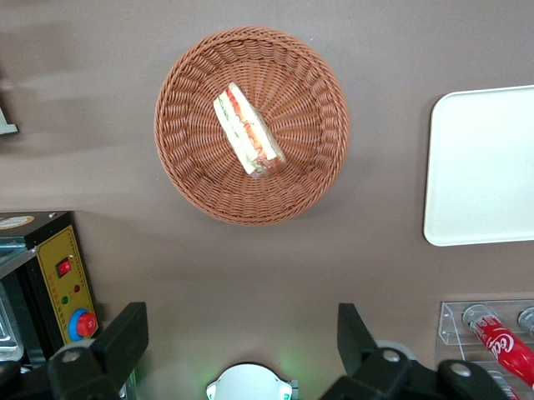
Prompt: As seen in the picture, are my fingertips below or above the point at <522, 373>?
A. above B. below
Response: A. above

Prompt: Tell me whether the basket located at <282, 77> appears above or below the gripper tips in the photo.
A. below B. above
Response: B. above

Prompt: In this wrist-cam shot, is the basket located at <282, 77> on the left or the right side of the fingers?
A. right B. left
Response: A. right

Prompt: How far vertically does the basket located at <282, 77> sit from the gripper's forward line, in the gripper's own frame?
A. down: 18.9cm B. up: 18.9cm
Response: B. up: 18.9cm

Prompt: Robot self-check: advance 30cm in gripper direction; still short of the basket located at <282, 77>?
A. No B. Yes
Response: B. Yes

